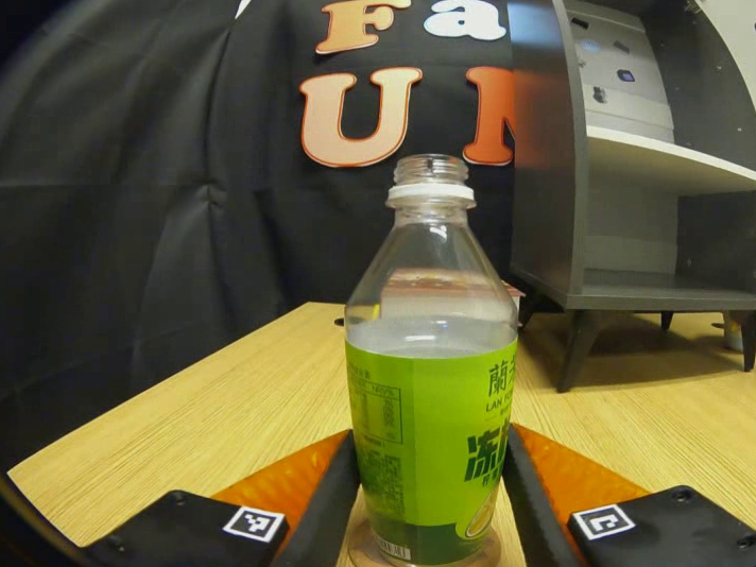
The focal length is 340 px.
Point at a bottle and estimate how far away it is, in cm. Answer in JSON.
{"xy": [431, 374], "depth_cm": 9.3}
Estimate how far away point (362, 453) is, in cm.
10.7
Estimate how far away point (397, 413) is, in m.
0.095
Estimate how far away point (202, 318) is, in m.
0.672
